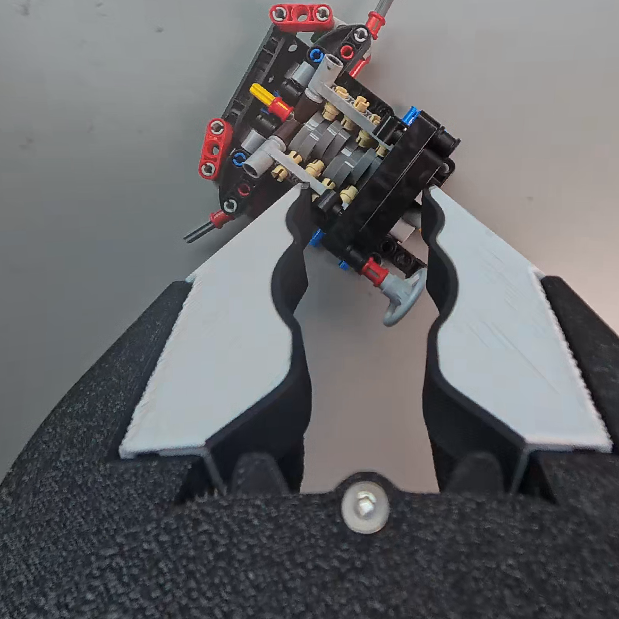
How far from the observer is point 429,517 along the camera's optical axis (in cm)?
5.5

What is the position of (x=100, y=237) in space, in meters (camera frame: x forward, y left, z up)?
(0.199, 0.089, 0.035)

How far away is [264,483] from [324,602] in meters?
0.017

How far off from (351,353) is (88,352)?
11.5 centimetres

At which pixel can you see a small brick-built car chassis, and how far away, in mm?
[324, 130], 148 mm

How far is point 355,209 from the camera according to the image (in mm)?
134

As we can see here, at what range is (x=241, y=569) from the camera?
5.4 cm

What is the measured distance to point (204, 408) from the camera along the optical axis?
7.4 cm

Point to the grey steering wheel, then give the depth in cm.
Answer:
[404, 298], 13.3 cm

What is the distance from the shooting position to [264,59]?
156 mm

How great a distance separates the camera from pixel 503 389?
0.070 meters

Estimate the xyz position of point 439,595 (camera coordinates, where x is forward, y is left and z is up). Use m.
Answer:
(0.050, -0.014, -0.029)

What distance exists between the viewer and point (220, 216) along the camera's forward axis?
0.170 metres

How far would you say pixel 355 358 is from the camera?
194 mm

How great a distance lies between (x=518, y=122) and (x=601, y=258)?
0.070 m

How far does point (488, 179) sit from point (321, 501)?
15.6 centimetres
